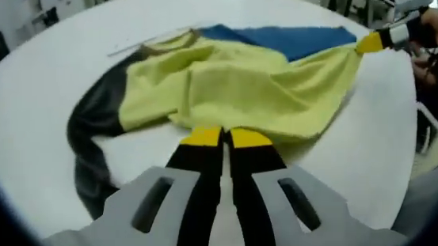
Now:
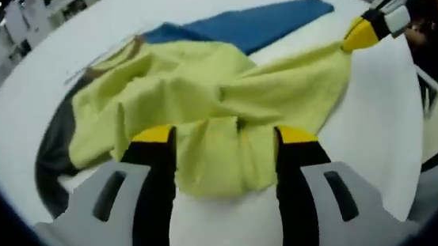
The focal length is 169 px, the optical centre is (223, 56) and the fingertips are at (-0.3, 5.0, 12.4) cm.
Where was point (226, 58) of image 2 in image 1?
[274, 61]
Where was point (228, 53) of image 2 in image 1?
[275, 57]
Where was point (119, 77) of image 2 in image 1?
[181, 58]
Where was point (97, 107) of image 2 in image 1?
[153, 80]
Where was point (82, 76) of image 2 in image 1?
[137, 51]
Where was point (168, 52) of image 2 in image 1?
[225, 47]
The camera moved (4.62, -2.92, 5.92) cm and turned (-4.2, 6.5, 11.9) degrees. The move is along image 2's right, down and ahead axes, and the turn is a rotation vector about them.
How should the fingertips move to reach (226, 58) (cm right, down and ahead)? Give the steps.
Same point in image 1: (274, 61)
Lens distortion: small
Without the rotation = (274, 61) rotated by (4.2, -6.5, -11.9) degrees = (253, 40)
Shift in x = 253 - 226 = 27 px
Pixels from centre = 253 - 223 = 30 px
Depth = (focal length × move right - pixels from centre × move ahead) / shift = (169 × 4.62 - 30 × 5.92) / 27 = (780.78 - 177.6) / 27 = 603.18 / 27 = 22.3 cm
Right of the camera = (x - centre x) × depth / focal length = (226 - 223) × 22.3 / 169 = 0.4 cm
Down from the camera = (y - centre y) × depth / focal length = (58 - 56) × 22.3 / 169 = 0.3 cm
From the fingertips = (right, down, depth) - fingertips = (0.4, 0.3, 22.3) - (-0.3, 5.0, 12.4) = (0.7, -4.7, 9.9) cm
Between the fingers? no
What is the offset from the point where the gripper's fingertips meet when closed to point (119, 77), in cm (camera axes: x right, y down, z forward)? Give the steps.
Same point in image 1: (181, 58)
Lens distortion: too large to triangulate
Depth ≈ 20.3 cm
Right of the camera ≈ -14.5 cm
Down from the camera ≈ 3.0 cm
From the fingertips = (right, down, depth) - fingertips = (-14.5, 3.0, 20.3) - (-0.3, 5.0, 12.4) = (-14.2, -2.0, 7.9) cm
Between the fingers? no
